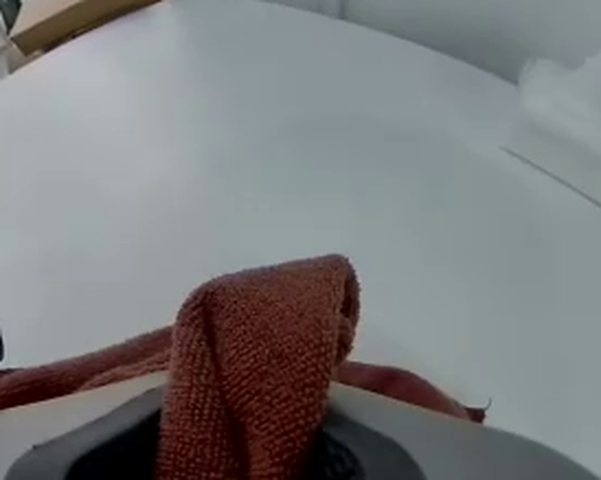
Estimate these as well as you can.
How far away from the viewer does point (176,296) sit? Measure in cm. Approx. 17.9 centimeters
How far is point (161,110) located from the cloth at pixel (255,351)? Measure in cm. Approx. 28.2 centimeters
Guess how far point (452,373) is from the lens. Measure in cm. Approx. 16.1 centimeters
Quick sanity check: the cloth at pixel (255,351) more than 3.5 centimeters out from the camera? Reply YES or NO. YES
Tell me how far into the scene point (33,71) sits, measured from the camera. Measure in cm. Approx. 35.5 centimeters
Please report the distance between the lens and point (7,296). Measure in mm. Approx. 168 millimeters
